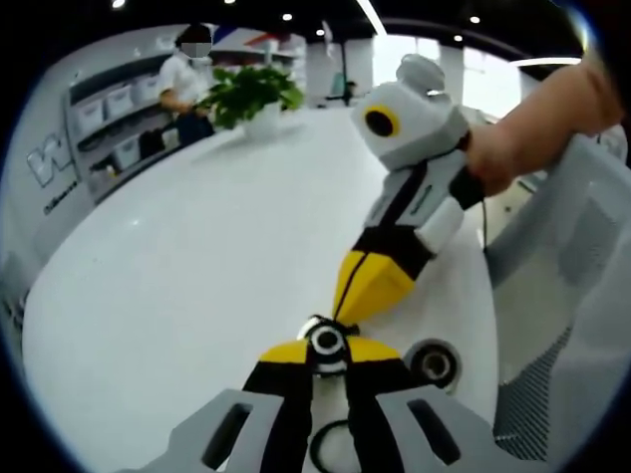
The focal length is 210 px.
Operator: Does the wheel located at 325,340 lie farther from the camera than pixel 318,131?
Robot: No
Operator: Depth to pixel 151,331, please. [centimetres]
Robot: 14.8 cm
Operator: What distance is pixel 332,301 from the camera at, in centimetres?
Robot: 16.7 cm
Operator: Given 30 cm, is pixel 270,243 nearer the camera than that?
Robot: Yes
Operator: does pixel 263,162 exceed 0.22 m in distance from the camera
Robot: Yes
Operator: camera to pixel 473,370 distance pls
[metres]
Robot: 0.099 m
